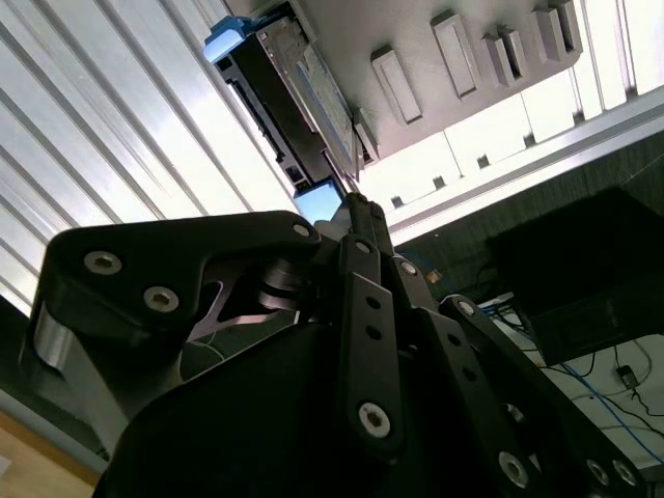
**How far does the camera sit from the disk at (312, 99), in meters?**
0.198 m

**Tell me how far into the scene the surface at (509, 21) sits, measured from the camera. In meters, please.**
0.282 m

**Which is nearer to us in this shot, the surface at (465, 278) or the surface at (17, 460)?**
the surface at (17, 460)

